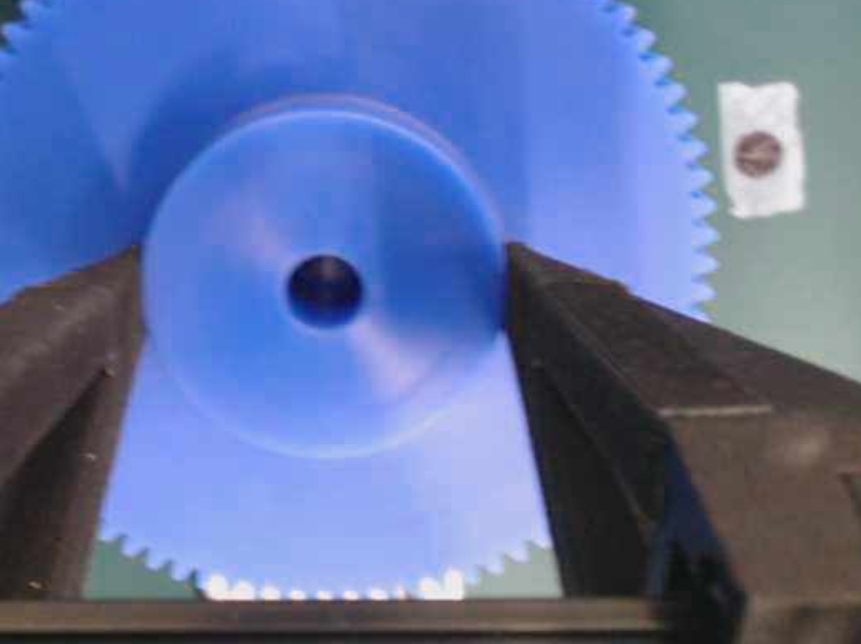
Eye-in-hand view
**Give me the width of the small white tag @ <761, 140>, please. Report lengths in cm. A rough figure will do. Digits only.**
2

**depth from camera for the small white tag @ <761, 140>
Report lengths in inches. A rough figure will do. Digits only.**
10

